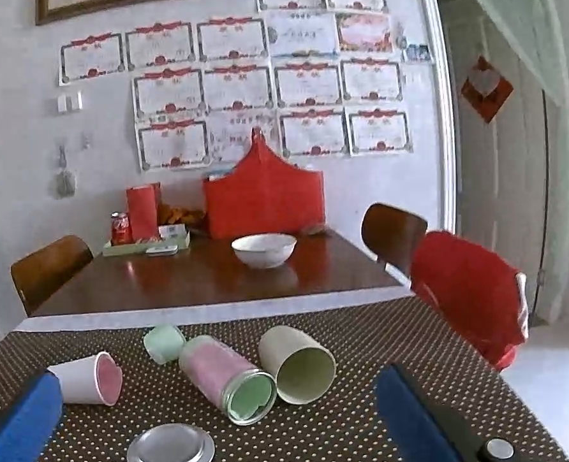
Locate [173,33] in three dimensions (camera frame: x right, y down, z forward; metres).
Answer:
(-0.405, -0.790, 1.370)

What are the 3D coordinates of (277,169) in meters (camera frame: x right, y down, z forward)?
(-0.020, -0.208, 1.332)

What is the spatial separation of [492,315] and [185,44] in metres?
1.38

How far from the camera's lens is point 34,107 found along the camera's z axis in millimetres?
1331

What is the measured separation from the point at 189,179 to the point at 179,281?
671 mm

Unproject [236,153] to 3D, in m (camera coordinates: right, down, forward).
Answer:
(-0.180, -0.304, 1.506)

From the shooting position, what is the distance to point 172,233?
1.35 m

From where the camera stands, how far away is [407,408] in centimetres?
9.2

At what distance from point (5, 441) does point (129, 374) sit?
0.52 metres

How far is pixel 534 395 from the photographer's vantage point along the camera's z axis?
1.47m

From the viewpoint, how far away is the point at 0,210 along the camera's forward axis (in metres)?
1.39

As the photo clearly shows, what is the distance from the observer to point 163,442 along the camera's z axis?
0.24 metres

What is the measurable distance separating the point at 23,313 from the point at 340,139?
159.4 centimetres

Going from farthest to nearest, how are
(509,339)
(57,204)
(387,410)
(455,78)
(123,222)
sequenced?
(455,78) → (57,204) → (123,222) → (509,339) → (387,410)

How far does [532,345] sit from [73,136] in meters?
2.54

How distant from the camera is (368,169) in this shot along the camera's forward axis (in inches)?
62.89

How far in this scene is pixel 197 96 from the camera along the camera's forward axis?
143.9 cm

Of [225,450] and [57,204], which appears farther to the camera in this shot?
[57,204]

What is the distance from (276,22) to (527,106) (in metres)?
1.57

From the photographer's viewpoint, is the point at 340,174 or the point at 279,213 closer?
the point at 279,213

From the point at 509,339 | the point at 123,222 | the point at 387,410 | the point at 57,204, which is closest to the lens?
the point at 387,410

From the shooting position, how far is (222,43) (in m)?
1.41

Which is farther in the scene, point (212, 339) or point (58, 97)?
point (58, 97)
